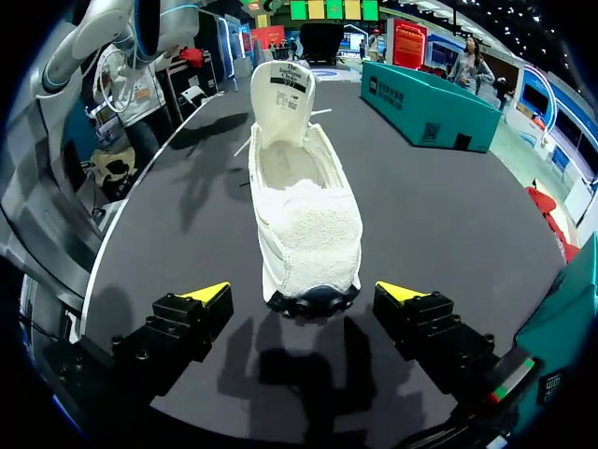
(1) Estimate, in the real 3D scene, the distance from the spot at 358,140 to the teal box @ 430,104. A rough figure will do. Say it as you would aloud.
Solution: one hundred seventy-three millimetres
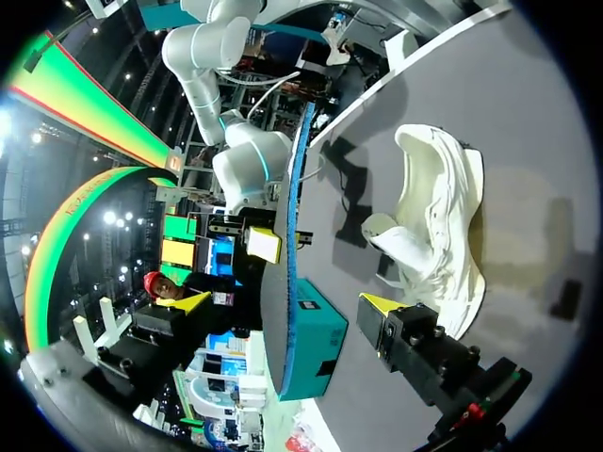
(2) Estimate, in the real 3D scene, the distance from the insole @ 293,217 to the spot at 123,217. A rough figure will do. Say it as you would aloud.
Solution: six thousand six hundred forty-six millimetres
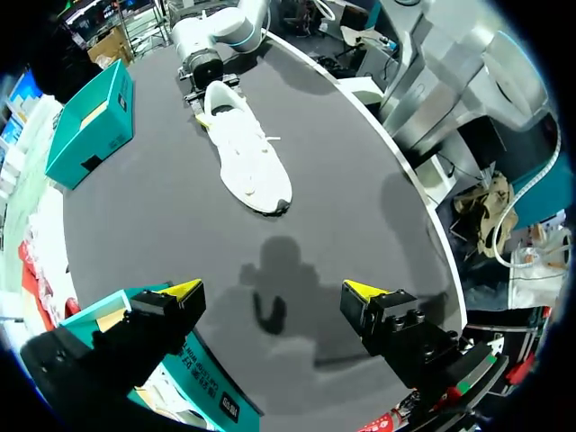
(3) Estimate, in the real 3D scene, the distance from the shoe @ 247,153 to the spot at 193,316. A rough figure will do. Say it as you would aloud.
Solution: two hundred sixty-one millimetres
